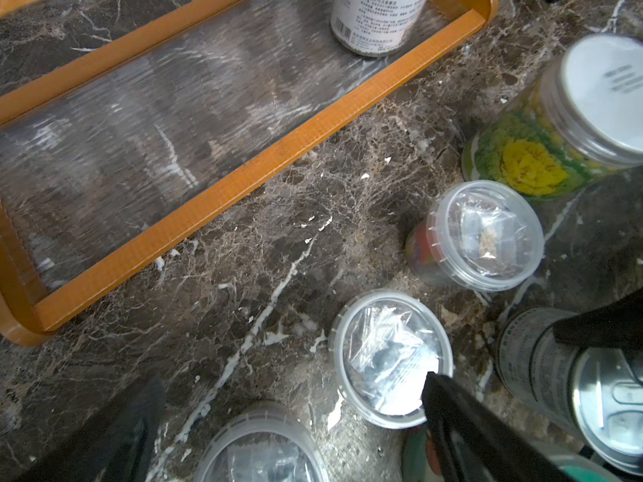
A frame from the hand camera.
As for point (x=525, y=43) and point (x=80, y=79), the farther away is point (x=525, y=43).
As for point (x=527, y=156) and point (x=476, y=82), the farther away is point (x=476, y=82).
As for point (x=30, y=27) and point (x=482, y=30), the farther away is point (x=482, y=30).
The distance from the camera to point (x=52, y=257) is 19.5 cm.
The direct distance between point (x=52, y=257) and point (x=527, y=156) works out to 37.1 cm.
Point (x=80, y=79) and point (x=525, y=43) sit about 47.4 cm from each other.
